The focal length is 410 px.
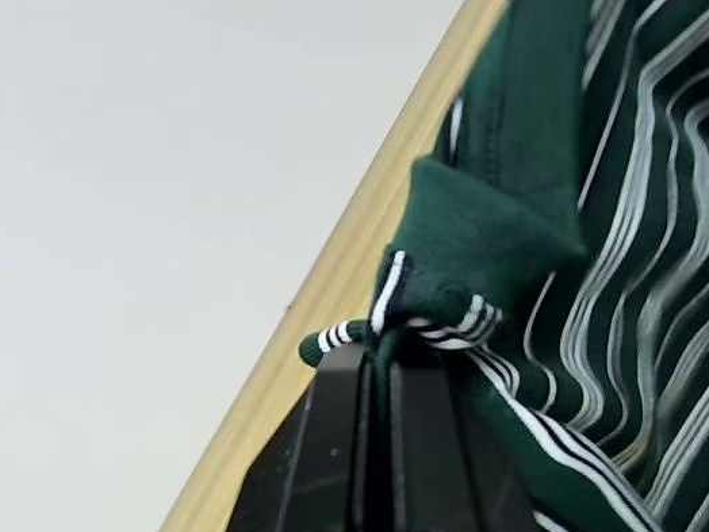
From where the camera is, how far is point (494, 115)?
9.3cm

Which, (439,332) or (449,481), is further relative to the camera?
(439,332)

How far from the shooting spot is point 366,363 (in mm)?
75

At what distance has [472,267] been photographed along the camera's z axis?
8.3 cm

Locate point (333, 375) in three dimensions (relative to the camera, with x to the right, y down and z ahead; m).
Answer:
(-0.004, 0.019, 0.071)

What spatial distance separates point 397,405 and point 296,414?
0.016 m

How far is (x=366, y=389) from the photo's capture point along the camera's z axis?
6.9 cm

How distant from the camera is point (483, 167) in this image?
0.299ft

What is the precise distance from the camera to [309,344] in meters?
0.106

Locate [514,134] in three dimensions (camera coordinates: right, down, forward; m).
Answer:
(0.036, -0.029, 0.093)

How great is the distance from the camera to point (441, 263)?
8.1 cm

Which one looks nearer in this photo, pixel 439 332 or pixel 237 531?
pixel 237 531

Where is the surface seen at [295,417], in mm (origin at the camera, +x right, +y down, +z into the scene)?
(-10, 25, 64)

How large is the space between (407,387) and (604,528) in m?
0.046

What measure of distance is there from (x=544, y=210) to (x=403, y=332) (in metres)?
0.044

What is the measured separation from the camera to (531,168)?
9.3cm

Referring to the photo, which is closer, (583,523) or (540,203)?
(583,523)

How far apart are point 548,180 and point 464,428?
0.199 ft

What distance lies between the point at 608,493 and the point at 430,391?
0.043 m

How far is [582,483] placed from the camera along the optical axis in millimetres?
74
